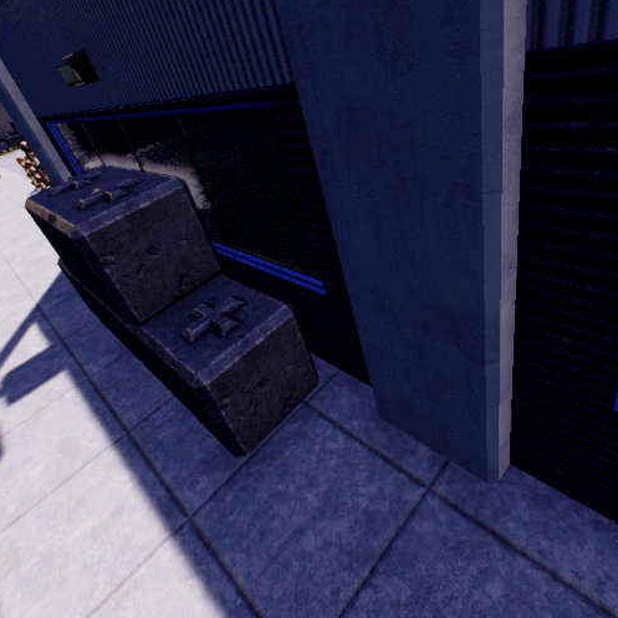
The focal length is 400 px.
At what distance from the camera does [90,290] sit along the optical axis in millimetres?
4438

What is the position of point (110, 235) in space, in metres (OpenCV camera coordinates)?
(-1.52, -0.57, 3.01)

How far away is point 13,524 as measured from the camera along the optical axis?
137 inches

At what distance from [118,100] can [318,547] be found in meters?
4.29

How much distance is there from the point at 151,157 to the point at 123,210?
1.74 m

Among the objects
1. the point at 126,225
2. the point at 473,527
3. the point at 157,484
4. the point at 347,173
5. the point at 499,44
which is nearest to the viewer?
the point at 499,44

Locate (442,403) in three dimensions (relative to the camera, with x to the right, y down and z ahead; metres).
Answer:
(0.84, 0.58, 2.56)

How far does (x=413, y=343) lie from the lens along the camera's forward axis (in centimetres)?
239

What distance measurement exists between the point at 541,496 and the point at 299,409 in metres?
1.88

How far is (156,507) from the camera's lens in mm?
3250

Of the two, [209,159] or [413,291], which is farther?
[209,159]

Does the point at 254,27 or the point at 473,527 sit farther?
the point at 473,527

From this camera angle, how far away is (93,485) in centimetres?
357

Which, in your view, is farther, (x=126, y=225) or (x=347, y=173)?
(x=126, y=225)

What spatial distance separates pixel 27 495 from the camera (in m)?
3.68

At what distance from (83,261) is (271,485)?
2283 mm

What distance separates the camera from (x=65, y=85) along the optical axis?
4.69m

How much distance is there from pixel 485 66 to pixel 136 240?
2.75 metres

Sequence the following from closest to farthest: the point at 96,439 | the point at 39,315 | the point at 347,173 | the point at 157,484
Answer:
the point at 347,173
the point at 157,484
the point at 96,439
the point at 39,315

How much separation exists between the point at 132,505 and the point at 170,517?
404mm

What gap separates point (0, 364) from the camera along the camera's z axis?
5521mm

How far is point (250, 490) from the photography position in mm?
3154

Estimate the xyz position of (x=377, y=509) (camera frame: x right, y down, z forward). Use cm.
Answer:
(47, 134, 281)
